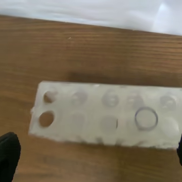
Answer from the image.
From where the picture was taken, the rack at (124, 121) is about 16cm away.
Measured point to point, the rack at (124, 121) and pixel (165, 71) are 16cm apart.
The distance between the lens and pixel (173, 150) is 23cm.
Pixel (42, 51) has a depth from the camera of 31cm.
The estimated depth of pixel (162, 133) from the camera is 15cm.
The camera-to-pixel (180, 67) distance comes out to 27cm.
